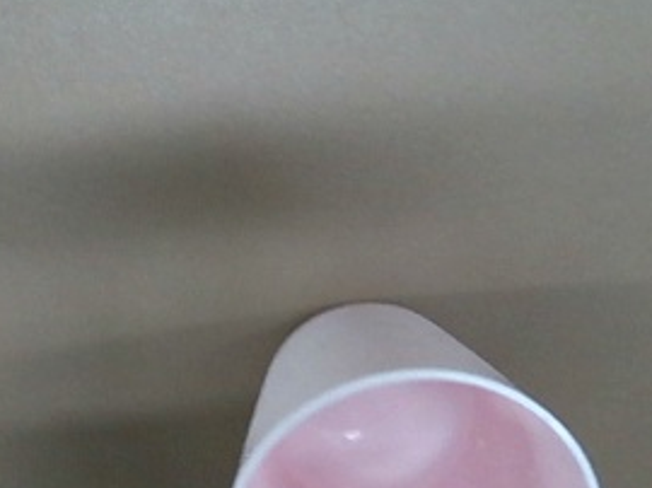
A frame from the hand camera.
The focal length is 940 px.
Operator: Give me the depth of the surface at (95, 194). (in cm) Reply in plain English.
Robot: Estimated at 24.7 centimetres.
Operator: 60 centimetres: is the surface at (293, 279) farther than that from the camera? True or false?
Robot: False
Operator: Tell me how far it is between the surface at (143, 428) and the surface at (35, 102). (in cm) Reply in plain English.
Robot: Roughly 9.6 centimetres.
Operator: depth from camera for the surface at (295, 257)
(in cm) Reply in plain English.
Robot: Estimated at 25.6 centimetres.
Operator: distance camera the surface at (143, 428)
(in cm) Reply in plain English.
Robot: It's about 26.3 centimetres away.
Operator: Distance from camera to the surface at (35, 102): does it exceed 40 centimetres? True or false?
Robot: False
